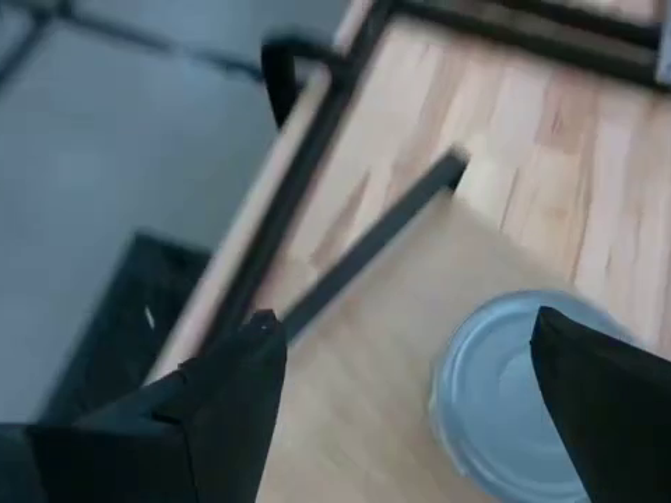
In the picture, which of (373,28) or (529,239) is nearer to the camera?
(529,239)

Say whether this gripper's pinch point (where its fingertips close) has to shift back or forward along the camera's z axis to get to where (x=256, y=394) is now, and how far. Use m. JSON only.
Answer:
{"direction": "back", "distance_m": 0.023}

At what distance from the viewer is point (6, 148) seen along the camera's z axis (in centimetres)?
143.2

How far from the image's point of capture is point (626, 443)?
6.9 centimetres

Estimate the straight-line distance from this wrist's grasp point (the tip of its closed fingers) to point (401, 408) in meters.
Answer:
0.105

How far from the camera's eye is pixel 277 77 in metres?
0.469

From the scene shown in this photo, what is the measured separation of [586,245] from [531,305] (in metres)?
0.248

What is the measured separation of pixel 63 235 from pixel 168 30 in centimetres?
81.3

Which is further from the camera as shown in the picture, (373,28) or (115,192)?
(115,192)

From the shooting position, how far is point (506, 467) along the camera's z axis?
0.517ft

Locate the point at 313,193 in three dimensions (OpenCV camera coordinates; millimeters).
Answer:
(-19, -52, 406)

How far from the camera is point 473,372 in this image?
0.171m

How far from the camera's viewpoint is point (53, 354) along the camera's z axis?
118.4 centimetres

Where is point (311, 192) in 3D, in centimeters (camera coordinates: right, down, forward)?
(-2.1, -5.3, 40.7)

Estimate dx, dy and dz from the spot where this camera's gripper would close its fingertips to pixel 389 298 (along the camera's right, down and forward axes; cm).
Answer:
(0.9, 0.3, 11.0)

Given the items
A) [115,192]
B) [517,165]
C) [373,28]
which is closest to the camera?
[517,165]

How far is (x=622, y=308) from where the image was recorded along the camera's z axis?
360 millimetres

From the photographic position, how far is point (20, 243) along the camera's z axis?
1.308m

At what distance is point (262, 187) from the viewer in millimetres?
395

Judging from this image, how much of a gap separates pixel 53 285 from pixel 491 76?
1.245 metres

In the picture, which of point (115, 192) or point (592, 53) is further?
point (115, 192)

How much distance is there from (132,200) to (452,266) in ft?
4.295

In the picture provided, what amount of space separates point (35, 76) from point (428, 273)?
177.2cm

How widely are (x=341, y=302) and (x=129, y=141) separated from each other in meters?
1.418

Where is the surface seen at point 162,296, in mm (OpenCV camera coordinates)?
(-454, 121, 1227)

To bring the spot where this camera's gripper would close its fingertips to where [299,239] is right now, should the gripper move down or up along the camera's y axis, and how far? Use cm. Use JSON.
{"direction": "up", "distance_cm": 3.0}

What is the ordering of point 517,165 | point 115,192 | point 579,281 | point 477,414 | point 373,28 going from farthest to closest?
point 115,192 > point 373,28 > point 517,165 > point 579,281 > point 477,414
